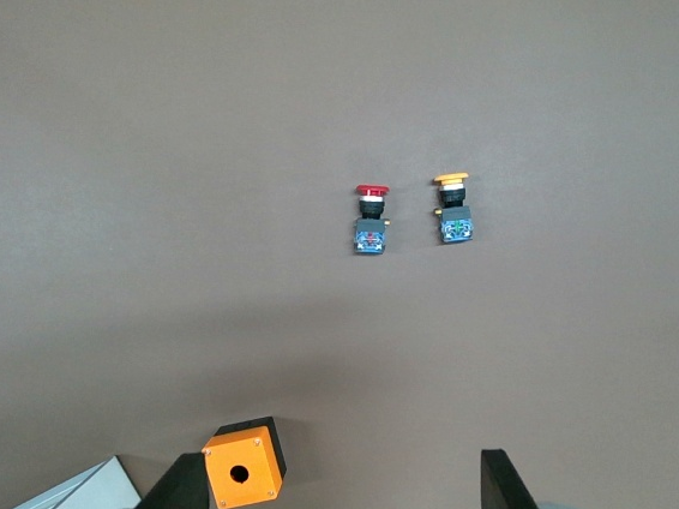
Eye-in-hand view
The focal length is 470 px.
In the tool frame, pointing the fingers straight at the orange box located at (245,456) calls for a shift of 13.3 cm to the left and 17.1 cm down.
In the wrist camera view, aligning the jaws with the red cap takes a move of 0.4 cm to the right and 13.1 cm up.
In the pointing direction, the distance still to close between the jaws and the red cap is 37.7 cm.
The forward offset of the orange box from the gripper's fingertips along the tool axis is 34.6 cm.
